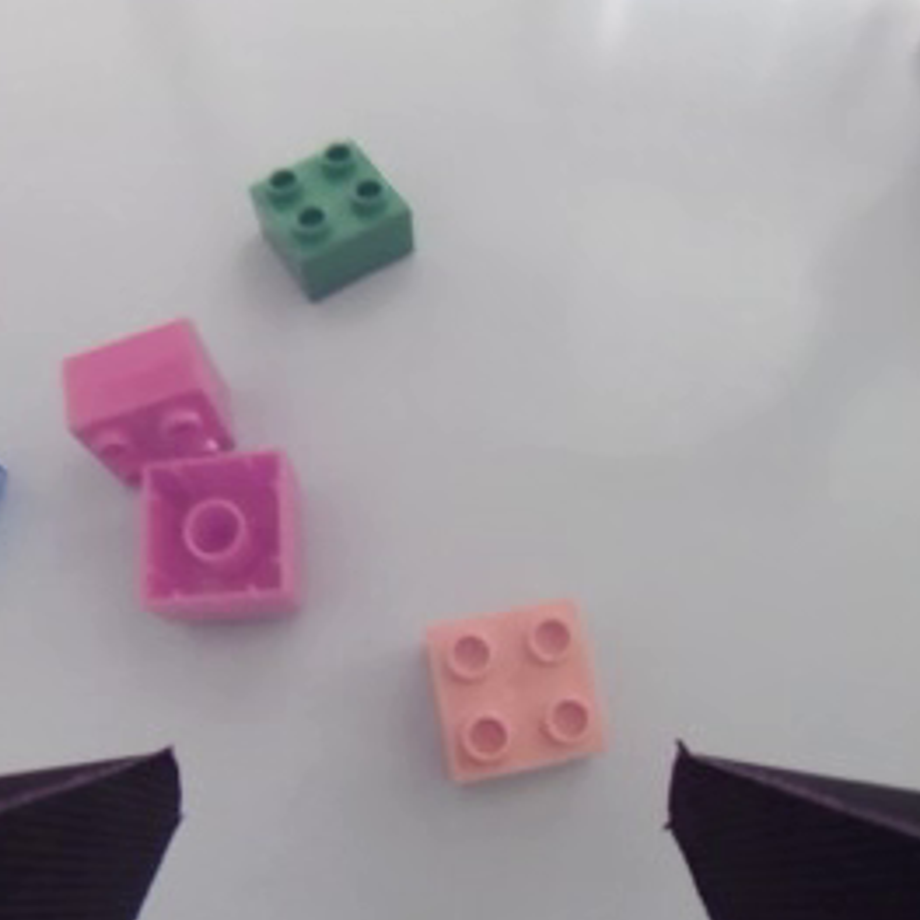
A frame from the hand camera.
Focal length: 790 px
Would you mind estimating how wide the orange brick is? about 3.1 centimeters
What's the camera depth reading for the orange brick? about 15.2 centimeters
